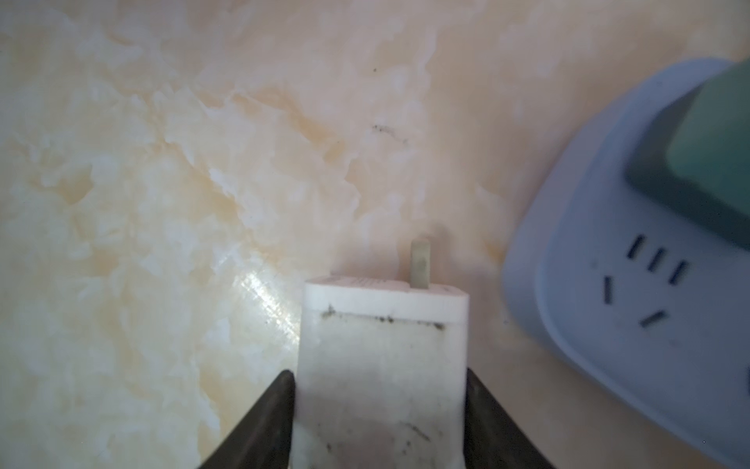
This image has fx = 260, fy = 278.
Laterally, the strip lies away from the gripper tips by 3 inches right.
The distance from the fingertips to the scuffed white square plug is 1 inch.
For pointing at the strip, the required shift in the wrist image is up.
